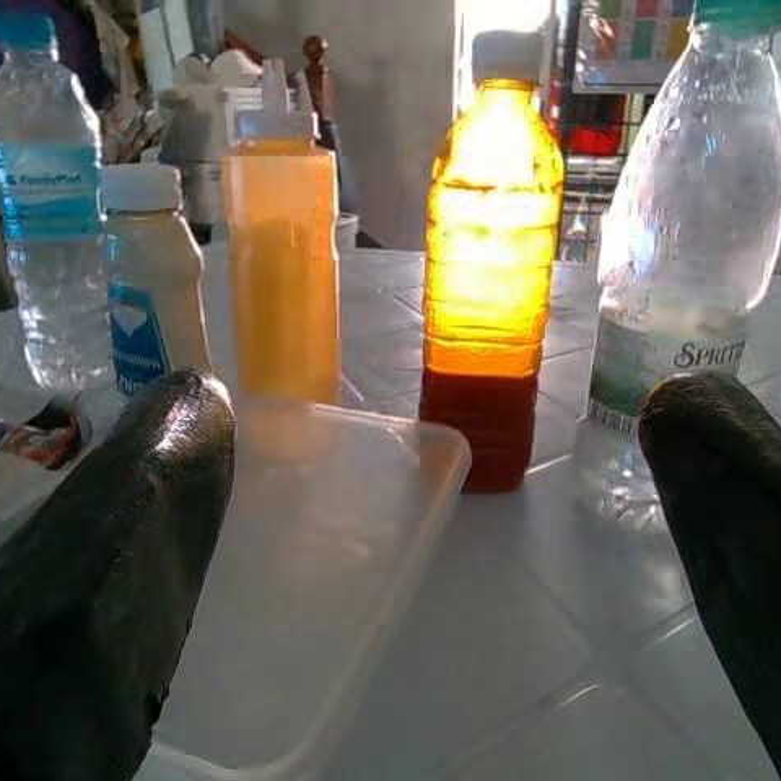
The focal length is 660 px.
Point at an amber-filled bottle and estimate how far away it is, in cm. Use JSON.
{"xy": [487, 262], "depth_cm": 29.4}
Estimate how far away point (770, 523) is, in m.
0.070
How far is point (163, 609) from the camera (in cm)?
6.9
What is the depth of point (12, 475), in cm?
28.1
